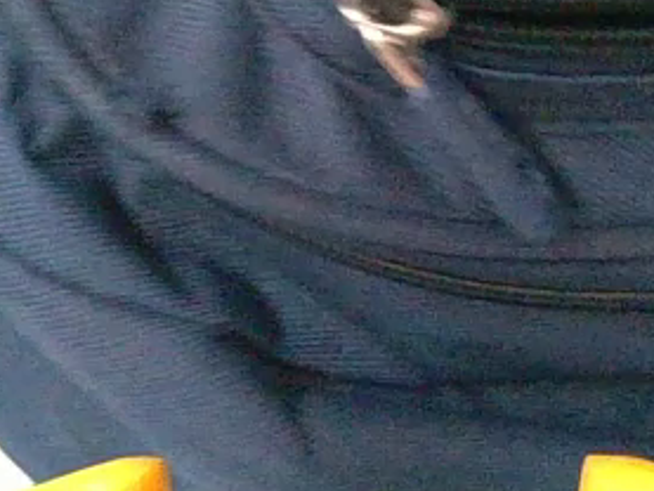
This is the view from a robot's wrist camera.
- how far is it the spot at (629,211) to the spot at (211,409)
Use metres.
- Close to 0.065 metres.
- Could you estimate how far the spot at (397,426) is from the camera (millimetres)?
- It's 141 millimetres away.
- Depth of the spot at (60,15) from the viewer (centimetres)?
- About 12.2 centimetres.
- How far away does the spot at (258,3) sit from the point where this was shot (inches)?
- Approximately 4.8 inches.
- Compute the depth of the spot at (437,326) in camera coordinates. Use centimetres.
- Maybe 13.7 centimetres.
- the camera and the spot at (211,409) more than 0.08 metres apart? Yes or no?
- Yes.
